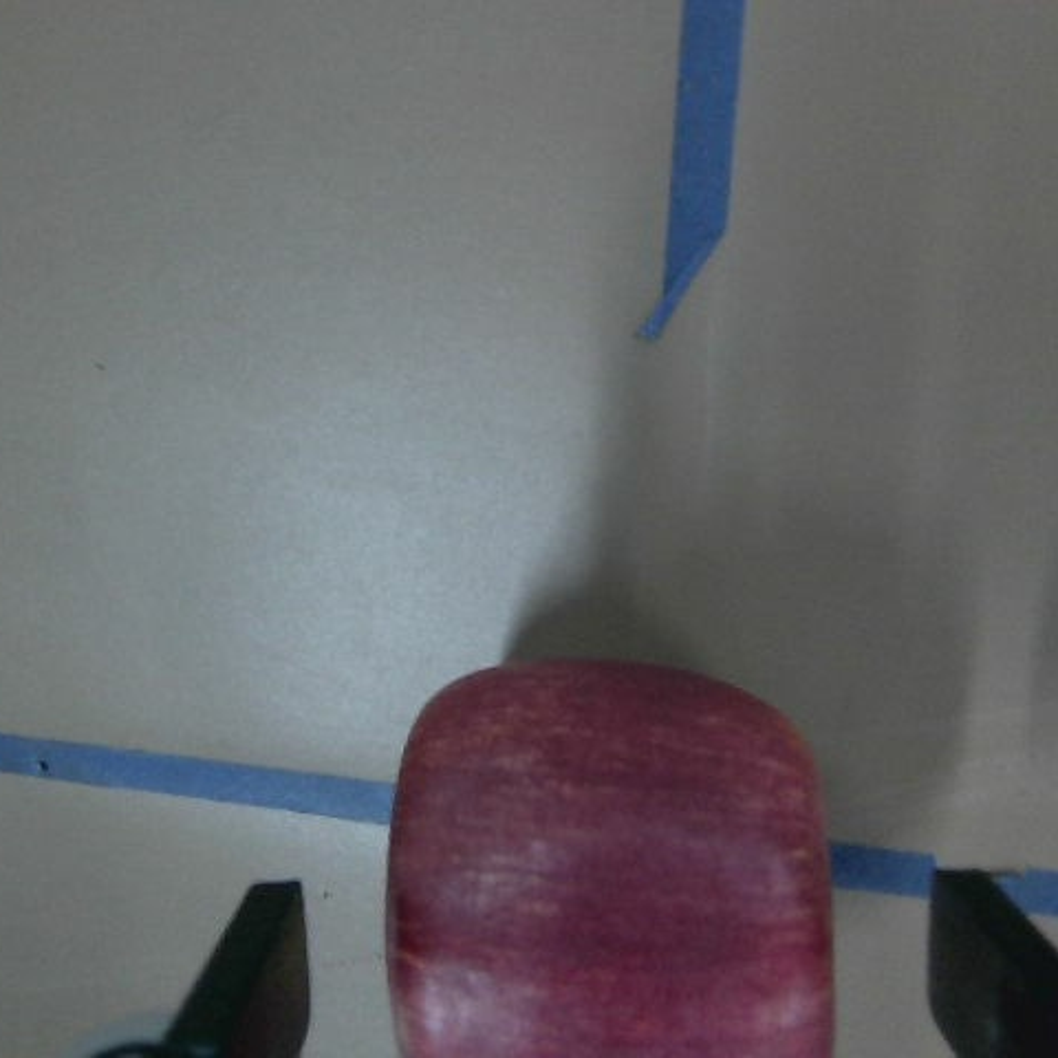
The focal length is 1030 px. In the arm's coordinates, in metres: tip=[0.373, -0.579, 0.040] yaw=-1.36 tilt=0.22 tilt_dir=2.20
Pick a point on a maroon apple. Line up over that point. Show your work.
Maroon apple: pixel (611, 869)
Going straight down, the gripper lands at: (611, 898)
Offset right in the picture: about 0.003 m
Offset up in the picture: about 0.018 m
Picture right, in the arm's axes = (cos(yaw), sin(yaw)) = (cos(-1.36), sin(-1.36)) = (0.209, -0.978)
Picture up, in the arm's axes = (-sin(yaw), cos(yaw)) = (0.978, 0.209)
Move = offset right * picture right + offset up * picture up = 0.003 * (0.209, -0.978) + 0.018 * (0.978, 0.209) = (0.018, 0.001) m
Goal = tip + move = (0.373, -0.579) + (0.018, 0.001) = (0.391, -0.578) m
Length of the move = sqrt(0.018^2 + 0.001^2) = 0.018 m
Already lined up (within 0.02 m)? 0.018 < 0.02, so yes
